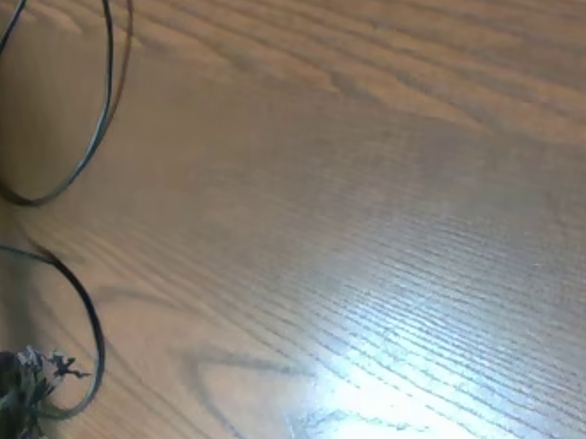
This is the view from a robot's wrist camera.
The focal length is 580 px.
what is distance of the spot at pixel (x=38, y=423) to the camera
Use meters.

~0.522 m

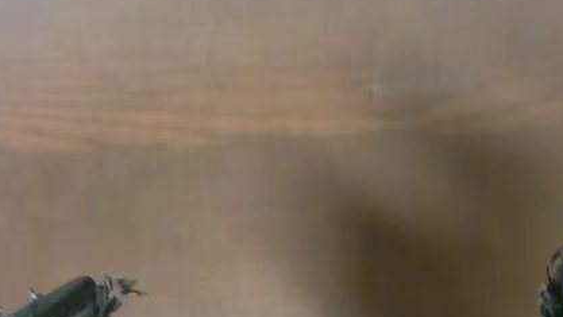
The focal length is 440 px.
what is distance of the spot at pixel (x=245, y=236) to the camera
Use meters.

~0.281 m

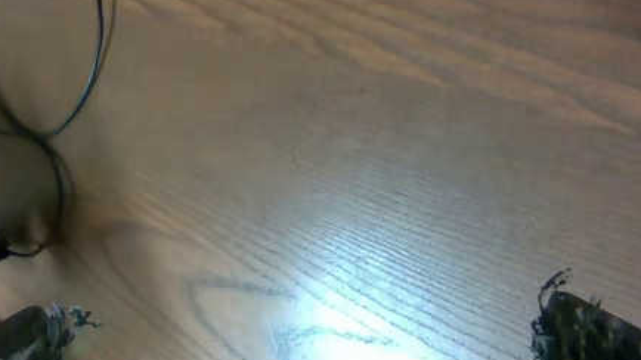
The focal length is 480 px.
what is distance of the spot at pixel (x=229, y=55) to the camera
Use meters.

~0.383 m

